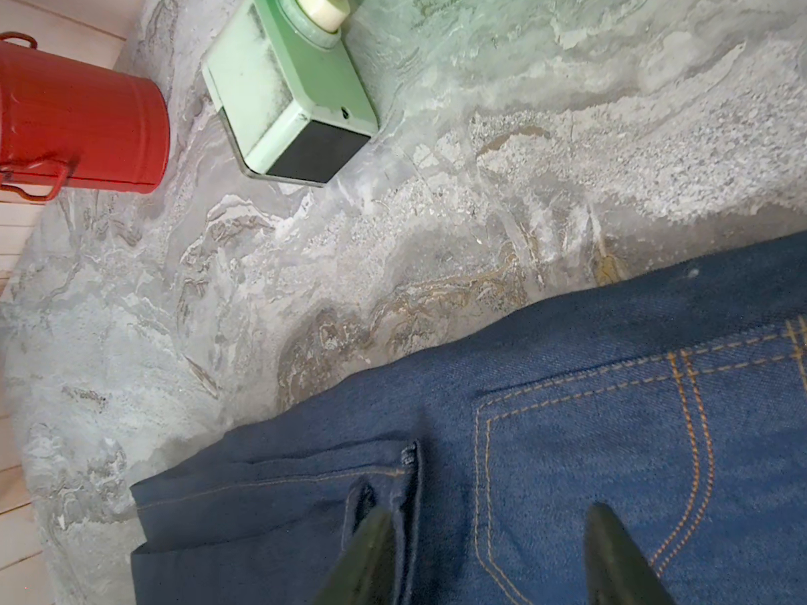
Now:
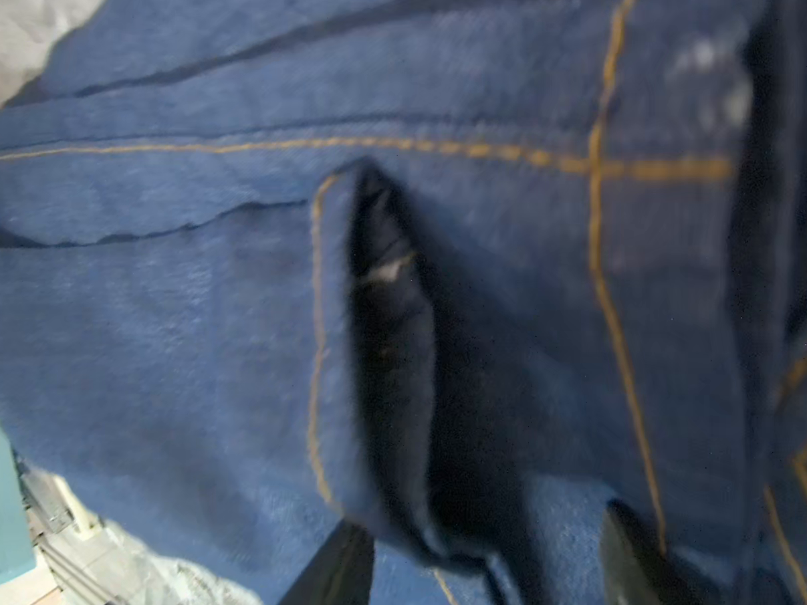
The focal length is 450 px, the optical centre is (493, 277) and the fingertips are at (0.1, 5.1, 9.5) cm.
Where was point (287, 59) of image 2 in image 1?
[348, 449]
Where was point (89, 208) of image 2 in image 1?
[240, 514]
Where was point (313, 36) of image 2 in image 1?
[357, 443]
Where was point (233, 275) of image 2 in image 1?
[309, 536]
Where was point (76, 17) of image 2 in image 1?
[238, 420]
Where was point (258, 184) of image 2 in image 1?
[327, 493]
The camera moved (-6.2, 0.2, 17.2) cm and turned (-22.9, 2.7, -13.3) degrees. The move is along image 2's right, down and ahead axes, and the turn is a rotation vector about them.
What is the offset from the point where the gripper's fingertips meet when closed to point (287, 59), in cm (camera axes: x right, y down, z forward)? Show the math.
In image 1: (348, 449)
Lens distortion: small, but non-square pixels can throw off triangulation
Depth ≈ 8.6 cm
Right of the camera ≈ -3.9 cm
Down from the camera ≈ -3.9 cm
Offset = (right, down, depth) - fingertips = (-3.9, -3.9, 8.6) - (0.1, 5.1, 9.5) = (-4.0, -9.0, -0.9) cm
Between the fingers? no
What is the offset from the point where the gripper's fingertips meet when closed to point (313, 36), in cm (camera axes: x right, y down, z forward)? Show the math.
In image 1: (357, 443)
Lens distortion: small, but non-square pixels can throw off triangulation
Depth ≈ 8.5 cm
Right of the camera ≈ -3.4 cm
Down from the camera ≈ -4.3 cm
Offset = (right, down, depth) - fingertips = (-3.4, -4.3, 8.5) - (0.1, 5.1, 9.5) = (-3.5, -9.4, -1.0) cm
Between the fingers? no
